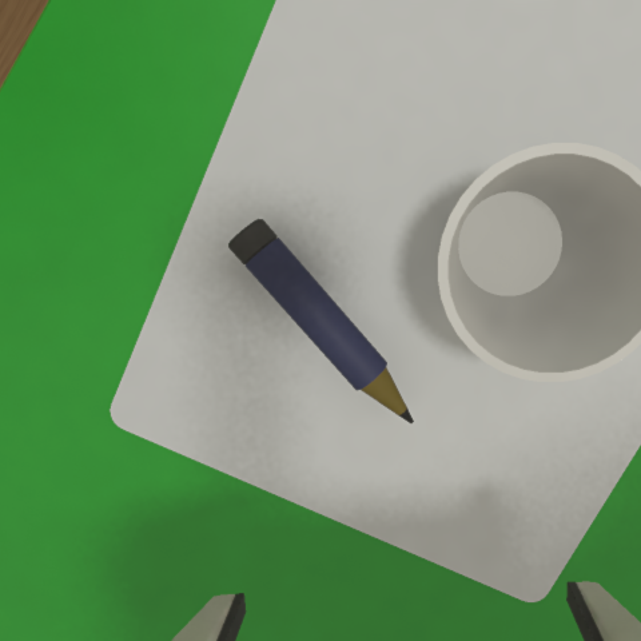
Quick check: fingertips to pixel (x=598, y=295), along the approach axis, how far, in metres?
approx. 0.059 m
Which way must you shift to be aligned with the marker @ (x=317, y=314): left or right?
left
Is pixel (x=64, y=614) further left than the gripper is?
yep
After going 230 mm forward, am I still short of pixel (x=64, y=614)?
nope
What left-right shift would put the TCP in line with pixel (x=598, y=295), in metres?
right by 0.069 m
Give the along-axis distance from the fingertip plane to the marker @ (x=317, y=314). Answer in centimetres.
approx. 8.8 cm
